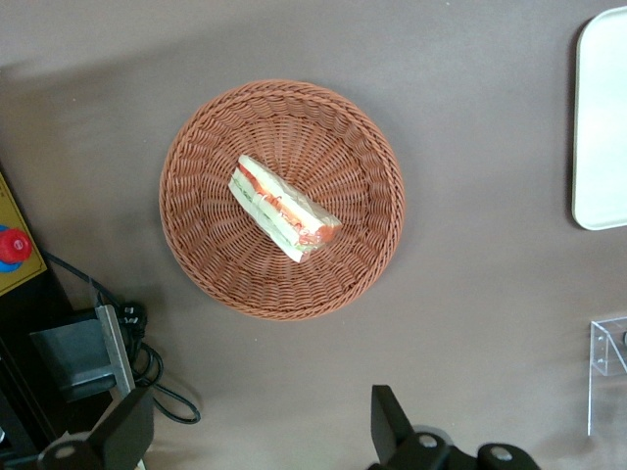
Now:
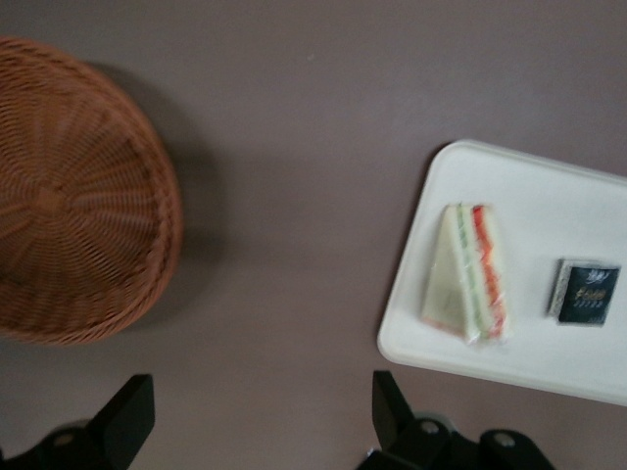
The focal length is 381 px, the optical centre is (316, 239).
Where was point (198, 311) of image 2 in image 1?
[413, 252]
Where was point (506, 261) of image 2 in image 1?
out of view
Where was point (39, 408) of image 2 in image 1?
[309, 379]
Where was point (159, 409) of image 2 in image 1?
[403, 348]
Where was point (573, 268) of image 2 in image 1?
out of view
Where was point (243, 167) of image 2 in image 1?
[418, 117]
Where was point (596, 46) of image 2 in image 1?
out of view
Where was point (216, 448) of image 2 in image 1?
[458, 365]
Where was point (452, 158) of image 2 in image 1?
[595, 31]
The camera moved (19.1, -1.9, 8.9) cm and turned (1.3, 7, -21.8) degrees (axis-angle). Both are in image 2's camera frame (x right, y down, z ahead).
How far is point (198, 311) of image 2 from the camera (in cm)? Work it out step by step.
Same point in image 1: (413, 252)
Lens distortion: small
Without the rotation = (413, 252) rotated by (-1.3, -7, 21.8) degrees = (353, 286)
Disparity in x = 353 - 198 = 155 px
Pixels from centre = 353 - 316 = 37 px
Depth = (focal length · move right - pixels from centre · move ahead) / disparity = (381 · 19.1 - 37 · 8.9) / 155 = (7277.1 - 329.3) / 155 = 6947.8 / 155 = 44.8 cm
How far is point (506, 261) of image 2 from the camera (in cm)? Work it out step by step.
Same point in image 1: out of view, so can't triangulate
Depth ≈ 42.9 cm
